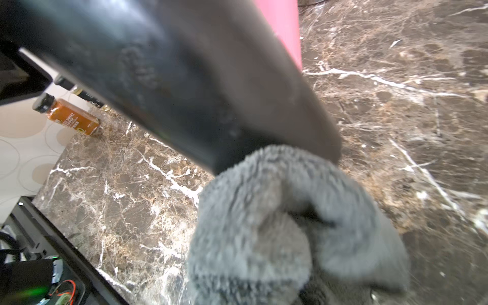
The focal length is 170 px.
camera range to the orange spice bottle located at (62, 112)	38.4 cm
